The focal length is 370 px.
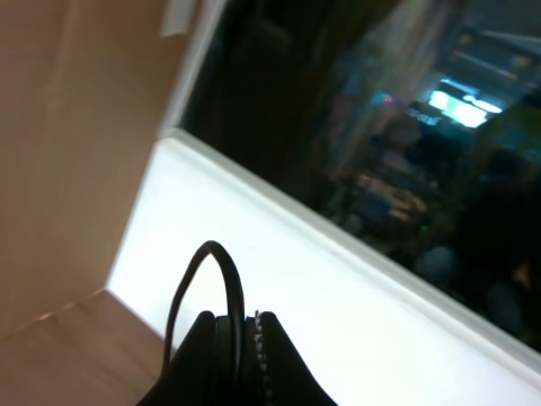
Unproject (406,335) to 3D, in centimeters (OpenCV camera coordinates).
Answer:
(19.3, 19.0, 54.0)

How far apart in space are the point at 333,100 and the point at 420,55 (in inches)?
5.63

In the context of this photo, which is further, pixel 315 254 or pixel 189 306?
pixel 189 306

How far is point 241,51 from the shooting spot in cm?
65.1

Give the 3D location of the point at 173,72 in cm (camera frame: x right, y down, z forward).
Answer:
(-15.4, -20.5, 56.5)

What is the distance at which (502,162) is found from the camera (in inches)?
22.47

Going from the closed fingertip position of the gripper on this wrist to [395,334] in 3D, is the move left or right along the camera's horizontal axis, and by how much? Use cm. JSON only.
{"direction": "right", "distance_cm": 18.9}

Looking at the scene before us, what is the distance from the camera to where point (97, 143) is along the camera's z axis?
509 mm

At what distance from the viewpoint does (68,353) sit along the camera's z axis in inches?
23.53

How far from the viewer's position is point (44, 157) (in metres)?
0.440

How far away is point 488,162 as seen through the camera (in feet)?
1.888

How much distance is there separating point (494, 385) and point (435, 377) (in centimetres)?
6.9

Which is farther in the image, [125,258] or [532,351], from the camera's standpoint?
[125,258]

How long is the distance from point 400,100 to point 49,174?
0.529 meters

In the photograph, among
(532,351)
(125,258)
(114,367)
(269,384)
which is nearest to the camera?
(269,384)

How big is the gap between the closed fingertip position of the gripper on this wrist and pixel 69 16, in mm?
415

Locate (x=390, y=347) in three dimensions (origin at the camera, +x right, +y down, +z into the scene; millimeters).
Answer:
(175, 213, 552)

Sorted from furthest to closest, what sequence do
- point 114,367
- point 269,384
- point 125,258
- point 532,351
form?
1. point 125,258
2. point 114,367
3. point 532,351
4. point 269,384

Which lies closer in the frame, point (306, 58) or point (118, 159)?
point (118, 159)

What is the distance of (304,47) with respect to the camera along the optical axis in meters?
0.617

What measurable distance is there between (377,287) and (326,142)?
250mm

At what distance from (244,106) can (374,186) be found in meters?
0.270

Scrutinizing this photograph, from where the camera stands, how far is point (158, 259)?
2.290 ft

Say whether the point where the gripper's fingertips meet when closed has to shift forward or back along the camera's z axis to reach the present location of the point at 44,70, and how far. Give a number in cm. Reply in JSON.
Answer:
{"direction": "forward", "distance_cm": 28.4}

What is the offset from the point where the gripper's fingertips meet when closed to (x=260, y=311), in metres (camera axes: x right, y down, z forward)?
(-0.008, 0.152, 0.532)

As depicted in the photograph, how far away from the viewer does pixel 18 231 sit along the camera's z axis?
470 millimetres

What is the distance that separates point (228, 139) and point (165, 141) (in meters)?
0.119
